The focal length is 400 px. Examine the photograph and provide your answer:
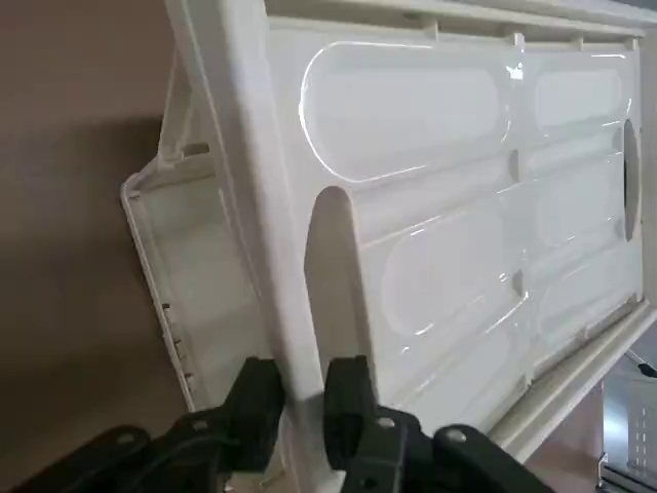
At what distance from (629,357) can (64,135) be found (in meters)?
3.414

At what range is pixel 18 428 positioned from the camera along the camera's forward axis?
0.899ft

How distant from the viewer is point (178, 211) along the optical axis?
12.76 inches

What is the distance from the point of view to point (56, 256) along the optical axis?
0.914 feet

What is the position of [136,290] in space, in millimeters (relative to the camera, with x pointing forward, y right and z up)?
(312, -154, -31)

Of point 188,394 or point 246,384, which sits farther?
point 188,394

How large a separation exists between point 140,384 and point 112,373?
24 millimetres

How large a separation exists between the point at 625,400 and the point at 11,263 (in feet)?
11.463

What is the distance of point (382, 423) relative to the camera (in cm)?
10.1

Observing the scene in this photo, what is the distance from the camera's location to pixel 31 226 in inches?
10.57

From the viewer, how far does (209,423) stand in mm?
100

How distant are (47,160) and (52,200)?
0.090 feet

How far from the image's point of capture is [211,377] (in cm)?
35.2

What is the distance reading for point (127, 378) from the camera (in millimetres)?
313

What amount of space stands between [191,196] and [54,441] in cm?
20.7

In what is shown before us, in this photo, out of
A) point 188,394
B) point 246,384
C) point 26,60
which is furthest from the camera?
point 188,394

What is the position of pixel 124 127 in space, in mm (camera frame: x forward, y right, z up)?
(298, -156, 93)

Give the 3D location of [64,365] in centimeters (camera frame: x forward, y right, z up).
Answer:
(28.6, -19.5, -8.3)

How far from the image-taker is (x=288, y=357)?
119 millimetres

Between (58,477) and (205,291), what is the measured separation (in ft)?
0.888

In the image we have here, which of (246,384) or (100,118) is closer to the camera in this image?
(246,384)

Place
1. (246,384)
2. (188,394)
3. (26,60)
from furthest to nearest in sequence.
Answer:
(188,394) > (26,60) > (246,384)

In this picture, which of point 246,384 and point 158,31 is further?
point 158,31
